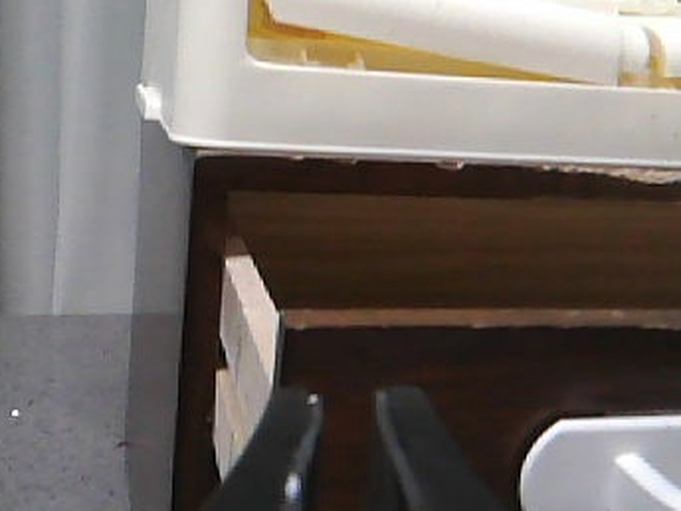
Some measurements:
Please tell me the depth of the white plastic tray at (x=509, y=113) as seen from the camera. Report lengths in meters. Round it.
0.33 meters
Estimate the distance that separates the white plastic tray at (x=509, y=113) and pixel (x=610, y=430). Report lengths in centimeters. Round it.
14 centimeters
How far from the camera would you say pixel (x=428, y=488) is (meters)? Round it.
0.09 meters
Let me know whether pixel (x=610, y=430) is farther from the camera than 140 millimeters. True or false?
true
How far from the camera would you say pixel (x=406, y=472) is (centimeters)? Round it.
9 centimeters
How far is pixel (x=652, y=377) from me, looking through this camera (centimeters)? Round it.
22 centimeters
